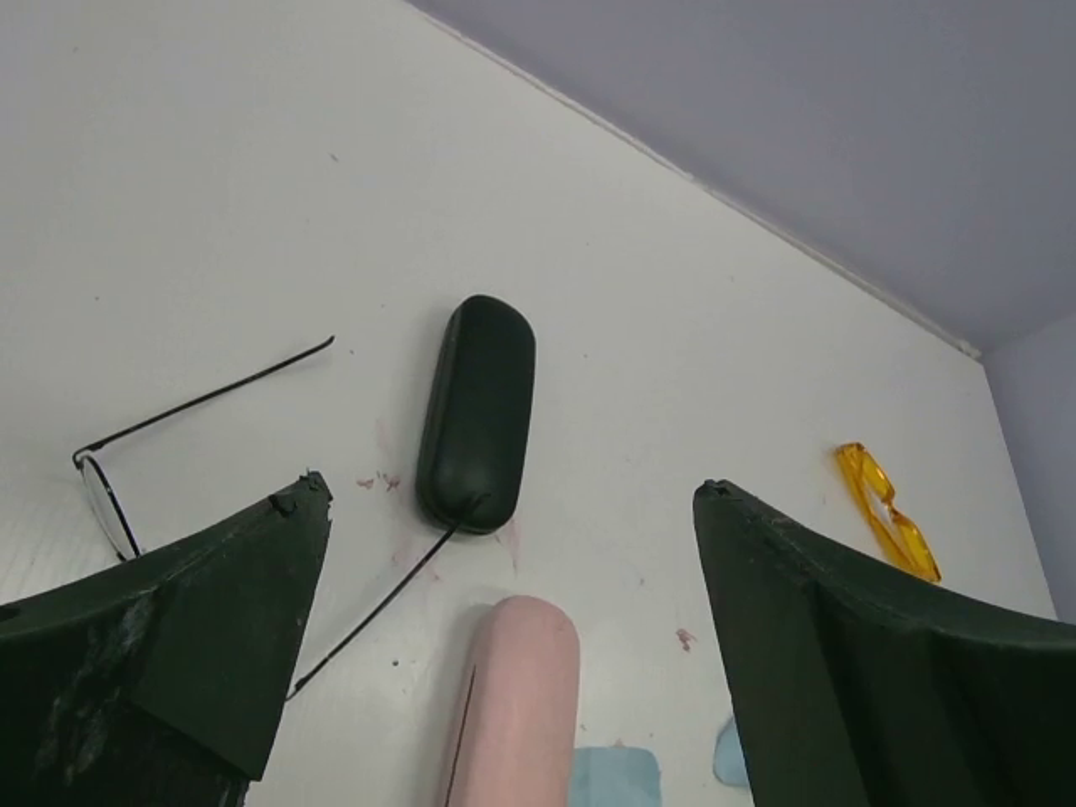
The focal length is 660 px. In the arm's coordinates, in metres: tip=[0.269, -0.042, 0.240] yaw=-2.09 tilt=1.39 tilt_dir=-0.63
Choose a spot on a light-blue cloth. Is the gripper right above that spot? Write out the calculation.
Light-blue cloth: at (611, 777)
Going straight down, the gripper lands at: (285, 635)
Error right in the image: about 0.193 m
Error up in the image: about -0.063 m
Image right, in the arm's axes = (cos(yaw), sin(yaw)) = (cos(-2.09), sin(-2.09)) = (-0.496, -0.868)
Image up, in the arm's axes = (-sin(yaw), cos(yaw)) = (0.868, -0.496)
Move = error right * image right + error up * image up = 0.193 * (-0.496, -0.868) + (-0.063) * (0.868, -0.496) = (-0.150, -0.136) m
New position = tip + move = (0.269, -0.042) + (-0.150, -0.136) = (0.119, -0.178) m
Length of the move = sqrt((-0.150)^2 + (-0.136)^2) = 0.202 m
Lined up (within 0.02 m)? 0.202 >= 0.02, so no
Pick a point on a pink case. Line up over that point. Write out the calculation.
Pink case: at (513, 738)
Going straight down, the gripper lands at: (285, 635)
Error right in the image: about 0.108 m
Error up in the image: about -0.044 m
Image right, in the arm's axes = (cos(yaw), sin(yaw)) = (cos(-2.09), sin(-2.09)) = (-0.496, -0.868)
Image up, in the arm's axes = (-sin(yaw), cos(yaw)) = (0.868, -0.496)
Move = error right * image right + error up * image up = 0.108 * (-0.496, -0.868) + (-0.044) * (0.868, -0.496) = (-0.092, -0.072) m
New position = tip + move = (0.269, -0.042) + (-0.092, -0.072) = (0.177, -0.114) m
Length of the move = sqrt((-0.092)^2 + (-0.072)^2) = 0.117 m
Already lined up (within 0.02 m)? 0.117 >= 0.02, so no
